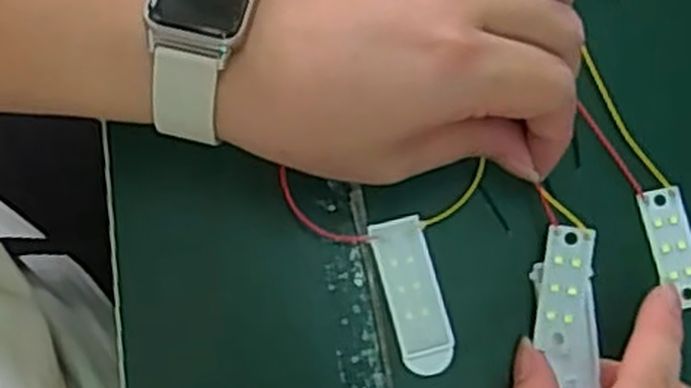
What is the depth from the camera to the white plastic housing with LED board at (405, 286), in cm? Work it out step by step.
Opposite edges: (392, 220), (435, 375)
True size across the view ≈ 6.1 cm
Apparent size = √((435 - 392)² + (375 - 220)²) = 161 px
Focal length ≈ 890 px
Distance = focal length × true size / apparent size = 890 × 6.1 / 161 = 33.7 cm
